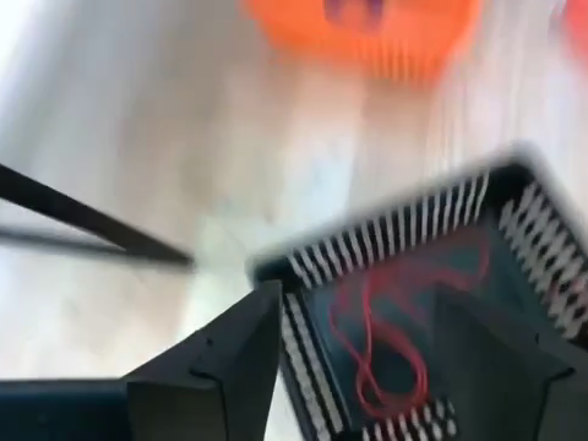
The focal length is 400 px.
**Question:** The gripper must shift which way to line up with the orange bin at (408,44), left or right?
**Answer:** Right, I think.

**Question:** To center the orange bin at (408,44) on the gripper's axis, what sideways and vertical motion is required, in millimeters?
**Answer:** Move the gripper 57 mm to the right and 81 mm up.

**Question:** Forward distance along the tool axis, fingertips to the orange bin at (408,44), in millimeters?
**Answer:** The orange bin at (408,44) is 219 mm ahead.

